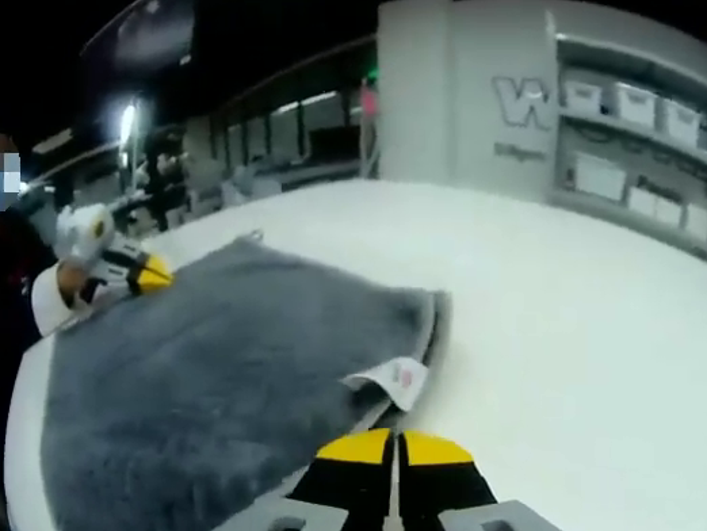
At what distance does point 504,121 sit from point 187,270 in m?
2.576

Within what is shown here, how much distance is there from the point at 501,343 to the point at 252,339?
0.198 metres

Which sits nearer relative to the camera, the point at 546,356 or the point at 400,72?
the point at 546,356

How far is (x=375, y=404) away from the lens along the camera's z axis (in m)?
0.142

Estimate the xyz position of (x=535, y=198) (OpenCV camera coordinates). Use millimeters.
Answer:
(1569, -637, 2095)

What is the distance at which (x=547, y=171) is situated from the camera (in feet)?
6.346

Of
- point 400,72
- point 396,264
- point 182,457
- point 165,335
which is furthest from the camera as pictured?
point 400,72

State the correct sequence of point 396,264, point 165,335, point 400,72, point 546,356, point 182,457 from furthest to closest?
point 400,72
point 396,264
point 165,335
point 546,356
point 182,457

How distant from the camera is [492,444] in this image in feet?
0.392

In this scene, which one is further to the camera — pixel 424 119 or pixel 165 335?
pixel 424 119

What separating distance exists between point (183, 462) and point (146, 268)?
1.048 feet

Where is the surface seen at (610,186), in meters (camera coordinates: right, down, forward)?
(1.799, -0.649, 1.373)

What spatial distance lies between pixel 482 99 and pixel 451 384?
2.657 meters

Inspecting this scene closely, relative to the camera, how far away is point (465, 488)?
5.6 cm

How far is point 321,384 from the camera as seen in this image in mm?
162

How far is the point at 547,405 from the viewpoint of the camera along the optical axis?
134 mm

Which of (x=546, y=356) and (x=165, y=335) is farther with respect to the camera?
(x=165, y=335)

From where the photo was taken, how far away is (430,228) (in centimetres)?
49.0

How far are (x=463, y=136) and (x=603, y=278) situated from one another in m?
2.424

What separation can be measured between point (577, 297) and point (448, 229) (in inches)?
10.40

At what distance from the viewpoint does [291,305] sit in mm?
245

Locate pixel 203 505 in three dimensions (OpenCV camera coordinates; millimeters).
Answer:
(-80, 114, 88)

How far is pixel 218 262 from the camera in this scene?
0.361m
